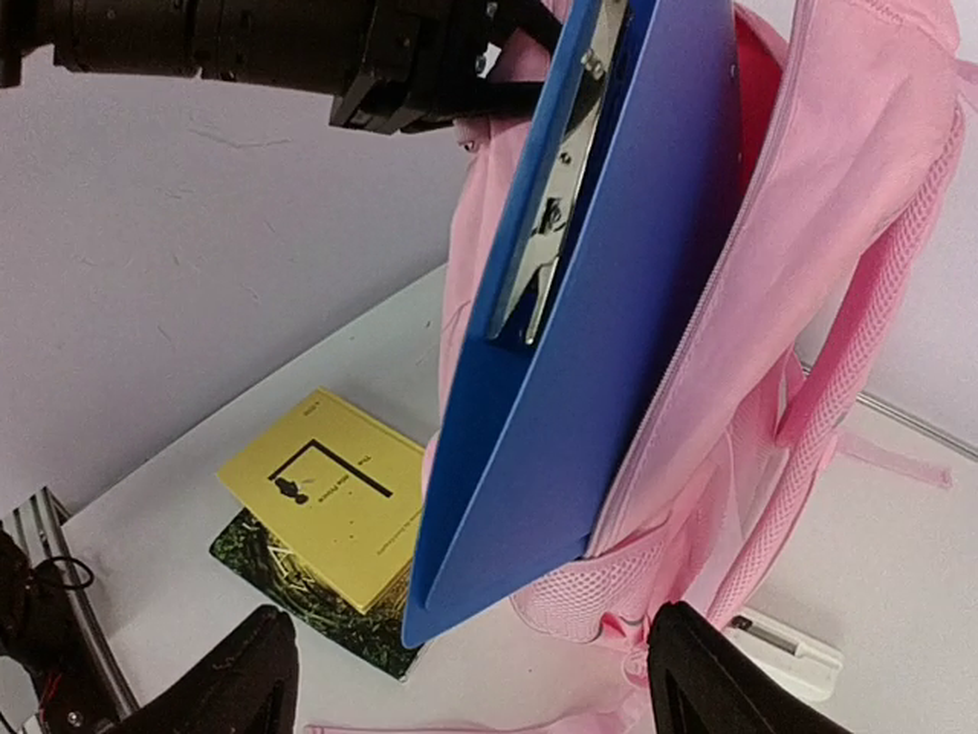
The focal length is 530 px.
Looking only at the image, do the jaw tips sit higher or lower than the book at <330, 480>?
lower

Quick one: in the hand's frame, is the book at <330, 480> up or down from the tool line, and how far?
down by 8.0 inches

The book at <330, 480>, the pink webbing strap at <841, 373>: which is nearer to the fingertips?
the pink webbing strap

